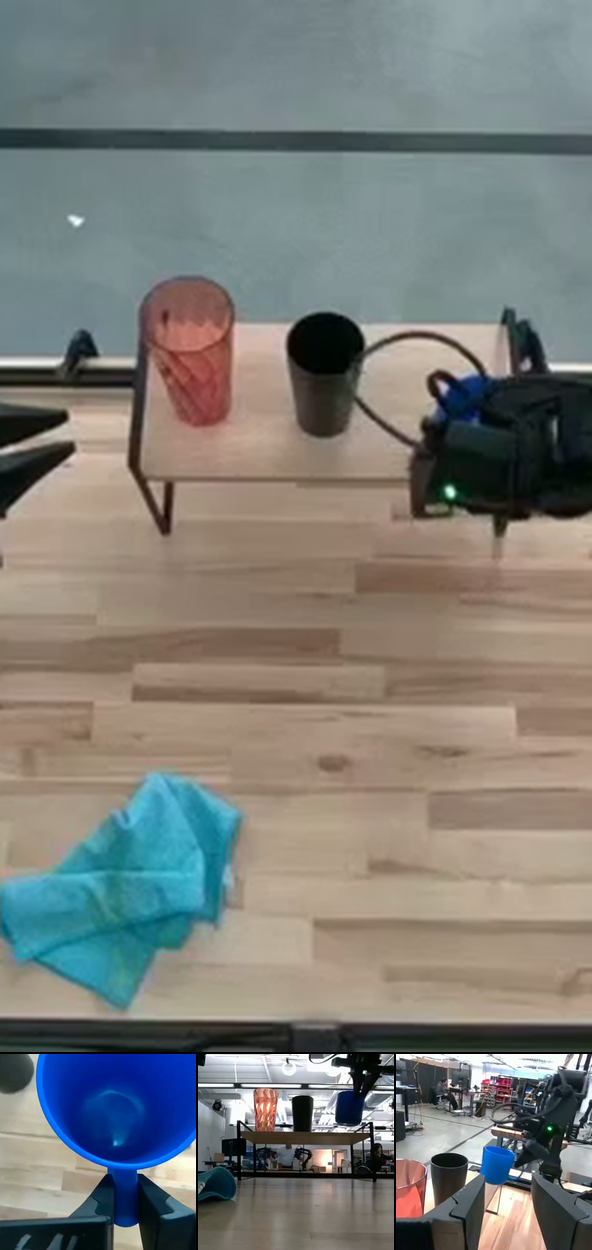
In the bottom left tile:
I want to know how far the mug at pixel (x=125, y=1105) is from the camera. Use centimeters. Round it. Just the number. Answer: 16
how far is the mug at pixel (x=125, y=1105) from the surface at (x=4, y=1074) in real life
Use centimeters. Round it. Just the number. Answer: 13
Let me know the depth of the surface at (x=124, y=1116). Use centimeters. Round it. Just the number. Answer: 16
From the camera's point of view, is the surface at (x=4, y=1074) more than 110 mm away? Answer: Yes.
